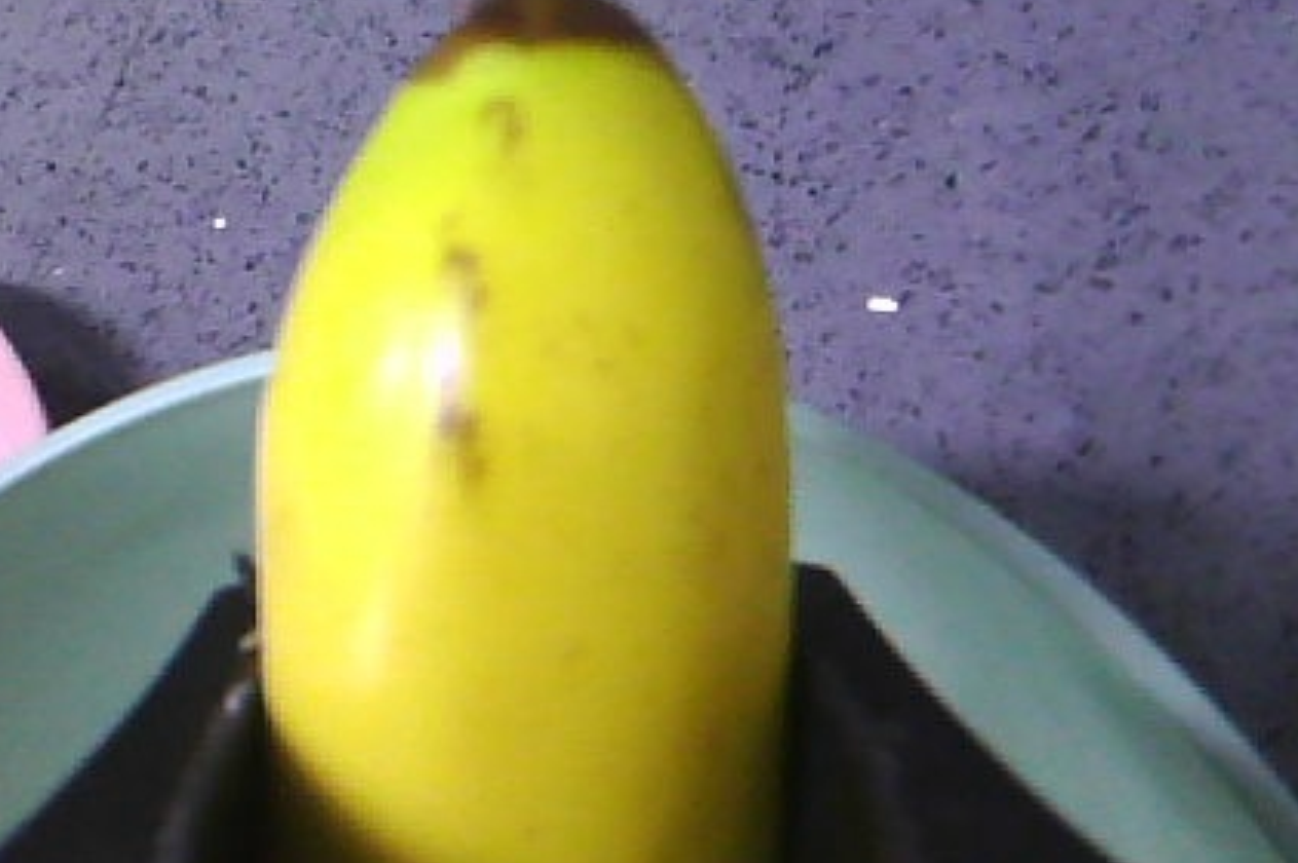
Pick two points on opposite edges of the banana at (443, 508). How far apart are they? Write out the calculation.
Physical span ≈ 3.4 cm
Edge pixels: (257, 508), (787, 508)
Span in pixels = 787 − 257 = 530 px
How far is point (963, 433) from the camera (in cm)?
24.2
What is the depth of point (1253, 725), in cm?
20.7
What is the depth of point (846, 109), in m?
0.28
